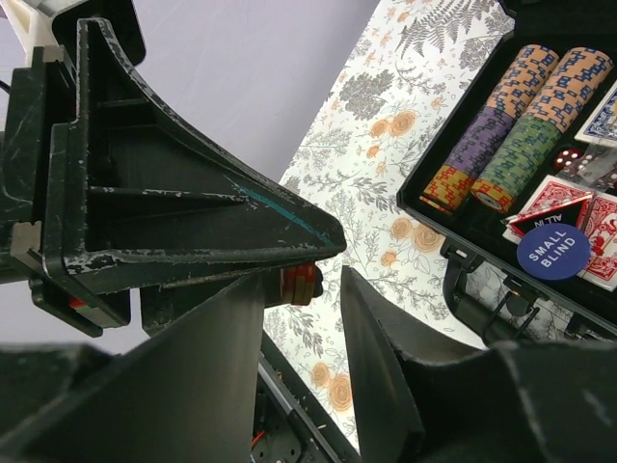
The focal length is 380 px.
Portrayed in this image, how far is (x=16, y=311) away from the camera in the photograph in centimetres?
60.0

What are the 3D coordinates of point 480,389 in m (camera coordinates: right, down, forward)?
(0.019, 0.017, 0.040)

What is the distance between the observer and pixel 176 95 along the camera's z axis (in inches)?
24.30

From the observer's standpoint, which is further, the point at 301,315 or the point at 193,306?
the point at 301,315

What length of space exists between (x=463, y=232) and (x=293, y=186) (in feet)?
1.206

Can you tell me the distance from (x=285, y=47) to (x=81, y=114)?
2.110ft

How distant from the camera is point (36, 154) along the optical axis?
0.376 ft

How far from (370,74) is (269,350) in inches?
18.18

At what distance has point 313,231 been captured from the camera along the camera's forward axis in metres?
0.128

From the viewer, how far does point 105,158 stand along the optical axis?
0.402 feet

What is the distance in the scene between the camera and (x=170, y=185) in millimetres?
126

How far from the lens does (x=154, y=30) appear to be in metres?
0.571

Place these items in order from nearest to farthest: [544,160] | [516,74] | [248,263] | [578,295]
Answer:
[248,263] → [578,295] → [544,160] → [516,74]

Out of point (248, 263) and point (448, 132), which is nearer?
point (248, 263)

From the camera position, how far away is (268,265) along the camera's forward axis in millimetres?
126

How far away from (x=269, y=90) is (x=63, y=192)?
64.2 cm

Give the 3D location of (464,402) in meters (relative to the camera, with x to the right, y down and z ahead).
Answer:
(0.018, 0.020, 0.044)

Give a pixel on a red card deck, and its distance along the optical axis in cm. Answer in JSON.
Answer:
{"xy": [551, 196], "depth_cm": 31.4}
